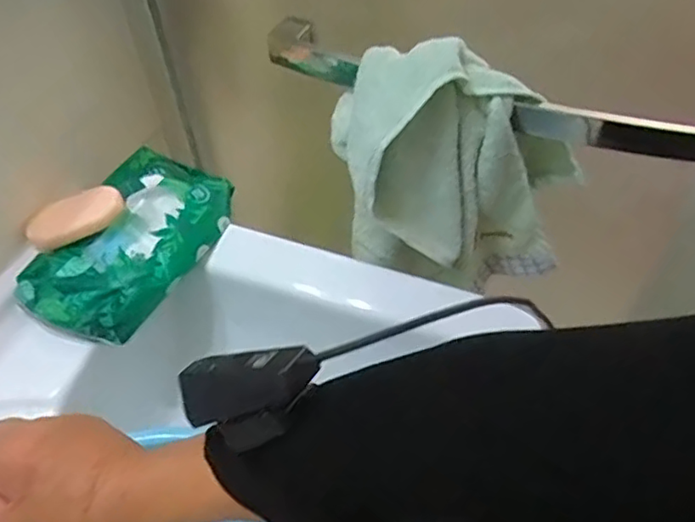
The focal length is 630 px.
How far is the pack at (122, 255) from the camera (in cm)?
61.5
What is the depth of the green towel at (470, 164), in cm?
60.4
